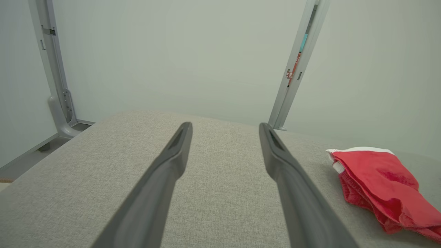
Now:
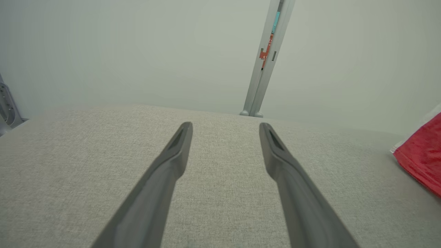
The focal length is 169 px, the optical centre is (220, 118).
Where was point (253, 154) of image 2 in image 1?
hidden
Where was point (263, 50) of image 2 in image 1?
[289, 70]
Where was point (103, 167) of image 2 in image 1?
hidden
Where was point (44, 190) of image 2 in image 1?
[128, 171]
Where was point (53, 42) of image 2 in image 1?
[111, 58]
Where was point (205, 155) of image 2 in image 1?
[242, 157]
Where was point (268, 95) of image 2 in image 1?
[293, 111]
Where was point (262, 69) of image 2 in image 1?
[288, 86]
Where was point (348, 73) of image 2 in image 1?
[373, 93]
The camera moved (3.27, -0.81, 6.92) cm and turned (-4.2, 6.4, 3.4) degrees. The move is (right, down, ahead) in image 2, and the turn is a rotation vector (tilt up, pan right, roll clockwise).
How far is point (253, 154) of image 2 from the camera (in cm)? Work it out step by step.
In image 1: hidden, so can't triangulate
Depth ≈ 28.3 cm
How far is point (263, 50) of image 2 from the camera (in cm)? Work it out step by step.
In image 1: (289, 70)
Lens distortion: small
With the camera's turn undone = (289, 70) rotated by (4.2, -6.4, -3.4) degrees = (266, 55)
Shift in y = 55 - 50 = 5 px, too small to triangulate
Depth ≈ 62.2 cm
